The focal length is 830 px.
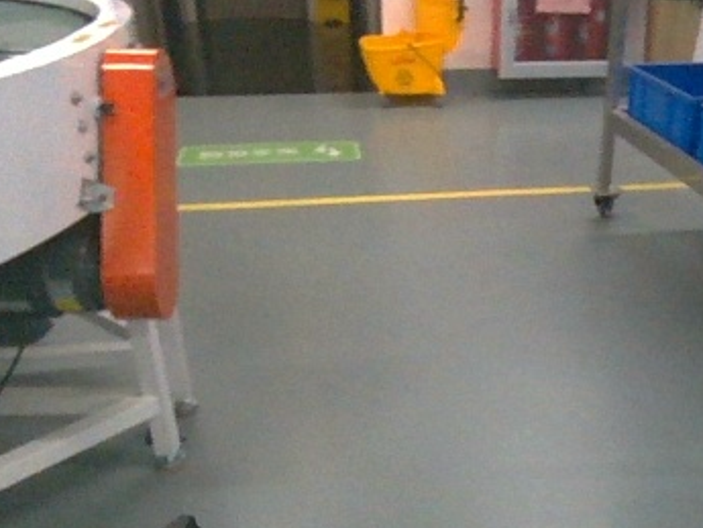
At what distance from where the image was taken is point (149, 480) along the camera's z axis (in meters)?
1.705

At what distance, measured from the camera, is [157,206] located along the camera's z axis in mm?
1423

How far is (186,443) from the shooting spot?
1815 mm

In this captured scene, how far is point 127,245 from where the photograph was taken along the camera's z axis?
1.391 meters

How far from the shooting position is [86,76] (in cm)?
136.5

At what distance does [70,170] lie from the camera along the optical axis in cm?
133.2

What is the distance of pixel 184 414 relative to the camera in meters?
1.925

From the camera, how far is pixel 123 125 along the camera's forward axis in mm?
1399
